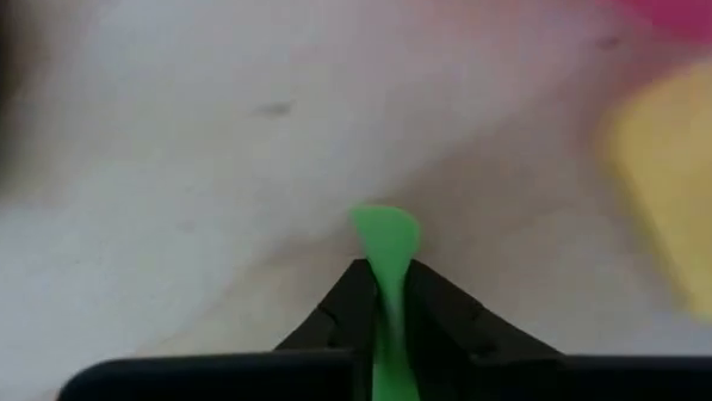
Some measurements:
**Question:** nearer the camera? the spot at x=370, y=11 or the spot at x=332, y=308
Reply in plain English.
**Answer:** Depth-wise, of the spot at x=370, y=11 and the spot at x=332, y=308, the nearer is the spot at x=332, y=308.

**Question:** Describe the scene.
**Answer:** A blurry close-up looks down on a pale surface, with black gripper jaws and a slim green object at the bottom. A yellow object is partly visible on the right, with something pink in the top right corner. A dark shape shows at the left edge.

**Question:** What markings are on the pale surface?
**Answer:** A few small dark smudges

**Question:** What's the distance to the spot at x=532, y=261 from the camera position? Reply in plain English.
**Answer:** The spot at x=532, y=261 lies at roughly 112 millimetres from the camera.

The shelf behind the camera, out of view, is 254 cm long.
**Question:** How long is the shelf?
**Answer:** 254 cm

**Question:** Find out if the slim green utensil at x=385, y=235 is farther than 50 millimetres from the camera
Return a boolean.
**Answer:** True

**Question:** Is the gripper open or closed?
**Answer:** The gripper looks closed around the slim item between its jaws.

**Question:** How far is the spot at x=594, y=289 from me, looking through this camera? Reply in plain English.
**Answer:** Looking through the camera, the spot at x=594, y=289 is about 111 millimetres away.

